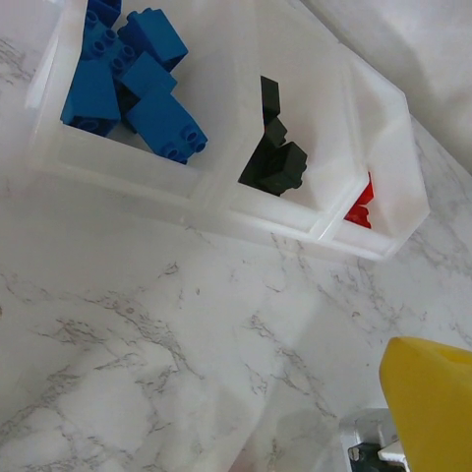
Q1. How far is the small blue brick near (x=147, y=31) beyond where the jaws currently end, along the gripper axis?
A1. 9.4 inches

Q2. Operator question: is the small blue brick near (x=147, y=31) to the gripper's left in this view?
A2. Yes

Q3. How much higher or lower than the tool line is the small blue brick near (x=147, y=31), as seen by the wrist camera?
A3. Up: 2.5 inches

